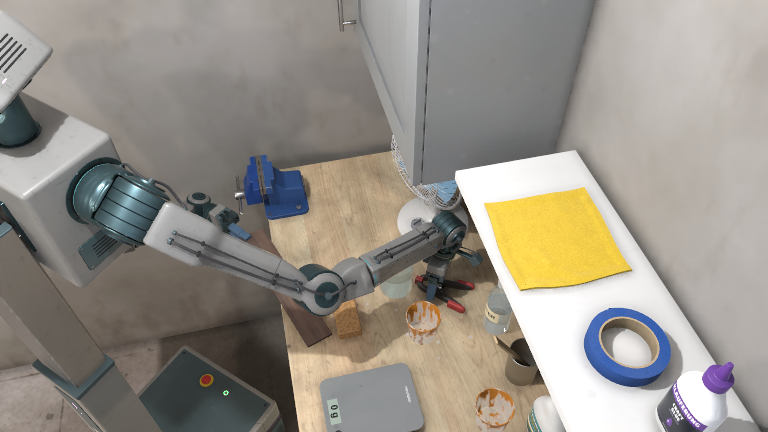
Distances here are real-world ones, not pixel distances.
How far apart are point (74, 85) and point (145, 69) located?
19.1cm

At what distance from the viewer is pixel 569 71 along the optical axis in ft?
3.613

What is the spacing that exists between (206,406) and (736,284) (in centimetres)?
176.5

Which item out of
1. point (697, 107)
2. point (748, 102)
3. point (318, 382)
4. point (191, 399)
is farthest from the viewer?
point (191, 399)

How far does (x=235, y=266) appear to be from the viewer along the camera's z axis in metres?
1.175

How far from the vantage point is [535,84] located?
1105 mm

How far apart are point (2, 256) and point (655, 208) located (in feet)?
3.708

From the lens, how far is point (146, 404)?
2.089 m

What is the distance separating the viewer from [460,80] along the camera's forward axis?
3.473ft

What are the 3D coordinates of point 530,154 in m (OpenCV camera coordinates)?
(0.299, -0.125, 1.241)

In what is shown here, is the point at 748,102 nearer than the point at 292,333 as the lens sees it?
Yes

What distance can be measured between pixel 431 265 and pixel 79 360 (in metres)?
0.846

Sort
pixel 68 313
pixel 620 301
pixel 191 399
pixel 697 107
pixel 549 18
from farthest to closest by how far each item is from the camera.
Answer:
1. pixel 191 399
2. pixel 68 313
3. pixel 549 18
4. pixel 620 301
5. pixel 697 107

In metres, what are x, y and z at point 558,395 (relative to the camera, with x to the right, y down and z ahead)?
(0.238, 0.244, 0.829)

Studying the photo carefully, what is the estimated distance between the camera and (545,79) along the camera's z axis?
3.616ft

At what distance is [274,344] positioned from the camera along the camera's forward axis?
253.2 cm

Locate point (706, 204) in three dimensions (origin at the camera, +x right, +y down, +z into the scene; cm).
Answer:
(43.6, -1.6, 82.4)

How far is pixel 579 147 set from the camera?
114.6 centimetres

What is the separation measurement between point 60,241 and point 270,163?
2.496ft

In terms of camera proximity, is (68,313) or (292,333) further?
(292,333)

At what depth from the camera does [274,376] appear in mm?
2436

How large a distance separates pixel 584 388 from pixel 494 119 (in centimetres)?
52.5
